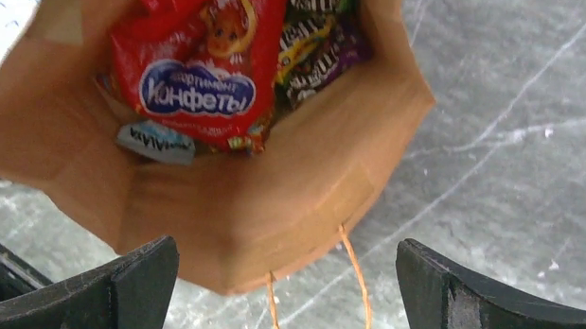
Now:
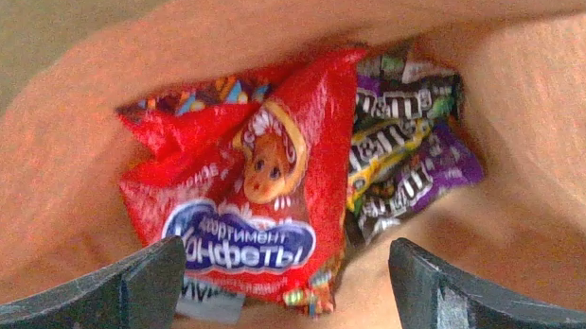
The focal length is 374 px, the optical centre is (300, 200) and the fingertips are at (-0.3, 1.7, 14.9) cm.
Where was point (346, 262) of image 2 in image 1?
[273, 122]
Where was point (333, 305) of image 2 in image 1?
[264, 149]
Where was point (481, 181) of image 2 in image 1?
[370, 59]
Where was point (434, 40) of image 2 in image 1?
out of view
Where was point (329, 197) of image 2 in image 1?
[267, 61]
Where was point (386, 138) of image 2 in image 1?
[305, 26]
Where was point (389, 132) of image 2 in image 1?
[307, 23]
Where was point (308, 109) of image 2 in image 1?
out of view
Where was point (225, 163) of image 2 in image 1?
[190, 32]
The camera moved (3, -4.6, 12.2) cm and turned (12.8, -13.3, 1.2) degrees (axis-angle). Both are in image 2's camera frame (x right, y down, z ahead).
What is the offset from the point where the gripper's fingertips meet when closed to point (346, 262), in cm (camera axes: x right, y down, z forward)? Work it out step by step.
Same point in image 1: (273, 122)
Lens distortion: small
Corrected for the turn = (273, 122) rotated by (-12.8, 13.3, -1.2) degrees = (360, 206)
Disparity in y = 206 - 262 = -56 px
Pixels from centre = 206 - 200 = 6 px
Depth = (focal length * move down - pixels from centre * move ahead) / disparity = (374 * (-4.6) - 6 * 12.2) / (-56) = (-1720.4 - 73.2) / (-56) = -1793.6 / (-56) = 32.0 cm
Right of the camera = (x - centre x) * depth / focal length = (346 - 300) * 32.0 / 374 = 3.9 cm
Down from the camera = (y - centre y) * depth / focal length = (262 - 200) * 32.0 / 374 = 5.3 cm
Offset = (right, down, depth) - fingertips = (3.9, 5.3, 32.0) - (-0.3, 1.7, 14.9) = (4.2, 3.6, 17.1) cm
Between the fingers? no
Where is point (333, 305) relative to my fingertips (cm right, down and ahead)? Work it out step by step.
Same point in image 1: (264, 149)
Lens distortion: small
Corrected for the turn = (264, 149) rotated by (-12.8, 13.3, -1.2) degrees = (351, 233)
Disparity in y = 233 - 305 = -72 px
Pixels from centre = 233 - 200 = 33 px
Depth = (focal length * move down - pixels from centre * move ahead) / disparity = (374 * (-4.6) - 33 * 12.2) / (-72) = (-1720.4 - 402.6) / (-72) = -2123 / (-72) = 29.5 cm
Right of the camera = (x - centre x) * depth / focal length = (333 - 300) * 29.5 / 374 = 2.6 cm
Down from the camera = (y - centre y) * depth / focal length = (305 - 200) * 29.5 / 374 = 8.3 cm
Offset = (right, down, depth) - fingertips = (2.6, 8.3, 29.5) - (-0.3, 1.7, 14.9) = (2.9, 6.6, 14.6) cm
Between the fingers? no
